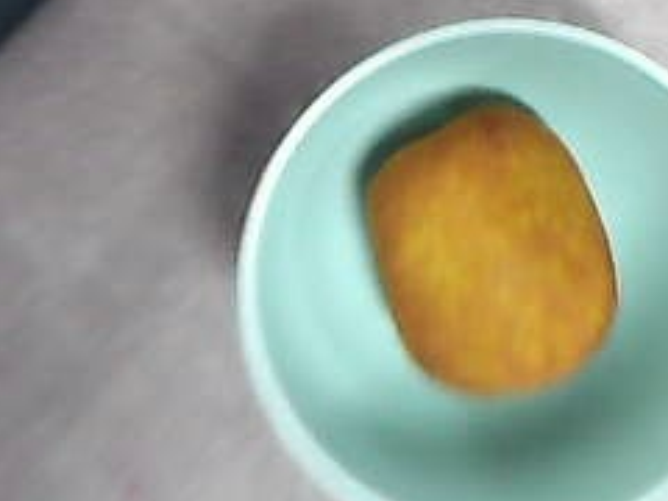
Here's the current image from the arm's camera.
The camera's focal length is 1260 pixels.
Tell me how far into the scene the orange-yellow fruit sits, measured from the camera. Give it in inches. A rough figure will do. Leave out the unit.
12

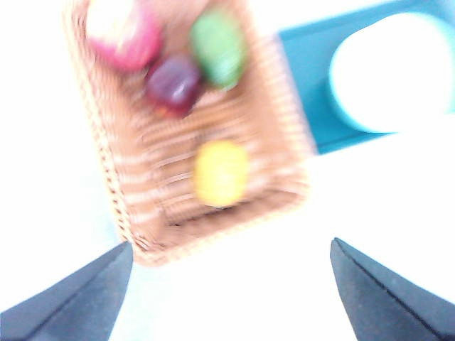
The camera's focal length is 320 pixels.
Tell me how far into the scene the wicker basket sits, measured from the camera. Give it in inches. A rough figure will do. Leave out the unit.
15

